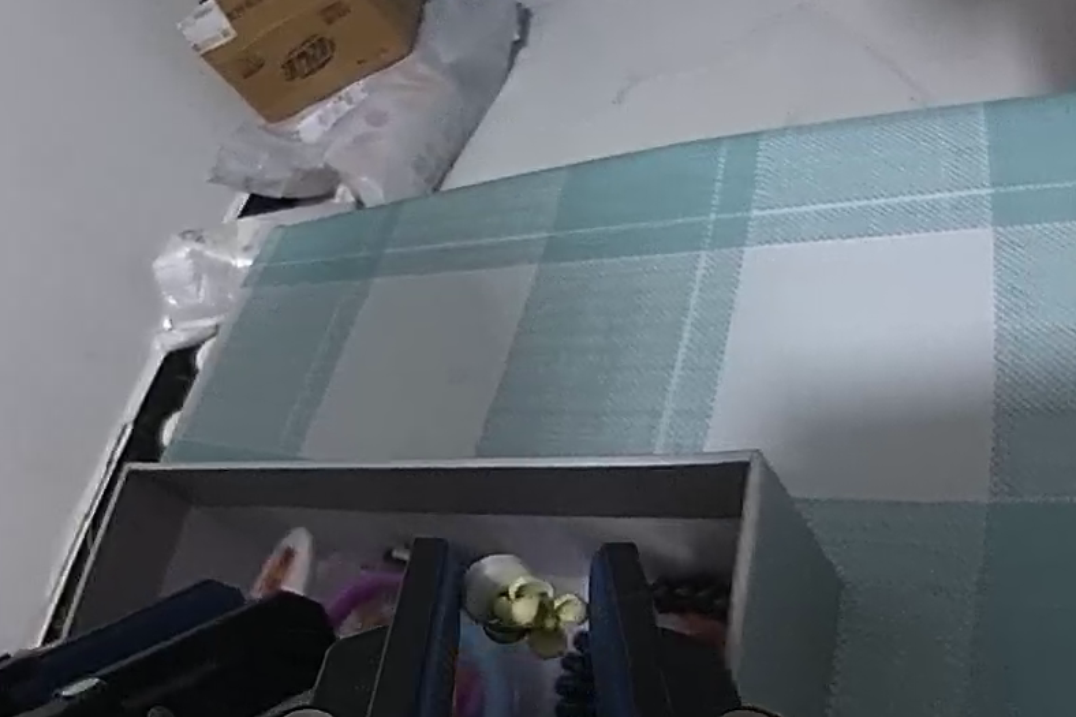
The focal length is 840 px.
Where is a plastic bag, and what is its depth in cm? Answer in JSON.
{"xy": [389, 131], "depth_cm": 101.8}
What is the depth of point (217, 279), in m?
1.052
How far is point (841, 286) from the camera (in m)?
0.206
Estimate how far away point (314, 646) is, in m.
0.144
